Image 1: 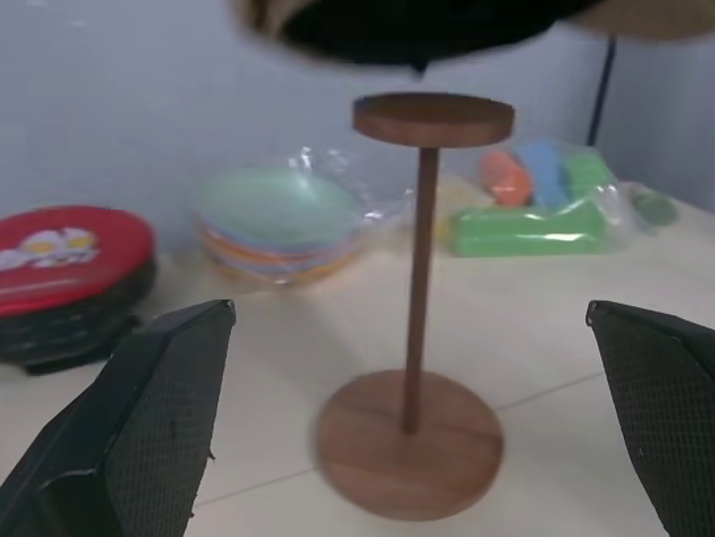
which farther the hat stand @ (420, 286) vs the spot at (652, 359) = The hat stand @ (420, 286)
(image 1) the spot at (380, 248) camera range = 64 centimetres
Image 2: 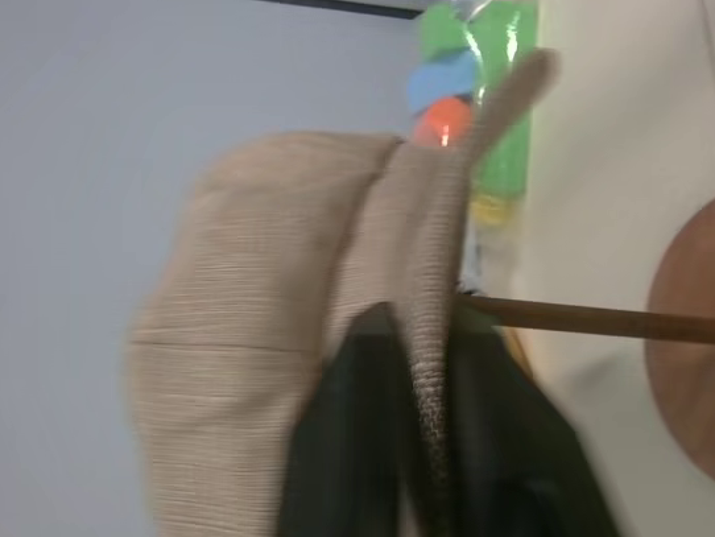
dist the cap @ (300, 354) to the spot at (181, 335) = 3 centimetres
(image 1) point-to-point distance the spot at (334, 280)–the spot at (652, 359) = 51 centimetres
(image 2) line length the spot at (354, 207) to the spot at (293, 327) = 4 centimetres
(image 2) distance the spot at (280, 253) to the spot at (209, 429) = 5 centimetres
